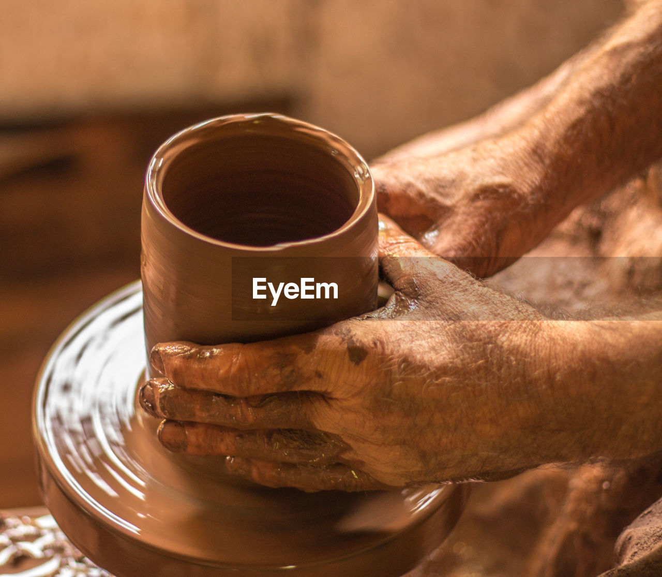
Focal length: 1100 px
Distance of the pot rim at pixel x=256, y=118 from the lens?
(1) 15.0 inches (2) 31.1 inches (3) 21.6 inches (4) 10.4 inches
3
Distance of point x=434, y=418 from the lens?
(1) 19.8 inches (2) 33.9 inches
1
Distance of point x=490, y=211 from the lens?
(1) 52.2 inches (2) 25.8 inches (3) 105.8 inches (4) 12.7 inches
2
